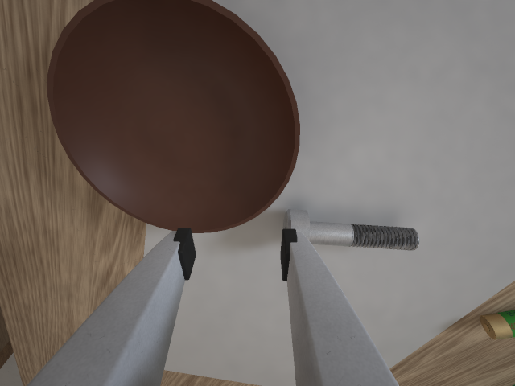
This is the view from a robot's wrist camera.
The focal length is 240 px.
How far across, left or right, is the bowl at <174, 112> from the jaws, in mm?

left: 49

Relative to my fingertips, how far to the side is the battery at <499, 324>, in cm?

right: 28.9

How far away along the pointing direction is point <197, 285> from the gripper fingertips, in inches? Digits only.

3.4

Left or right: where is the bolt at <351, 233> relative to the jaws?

right

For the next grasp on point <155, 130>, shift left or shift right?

left

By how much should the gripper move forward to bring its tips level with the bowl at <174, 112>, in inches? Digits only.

3.4

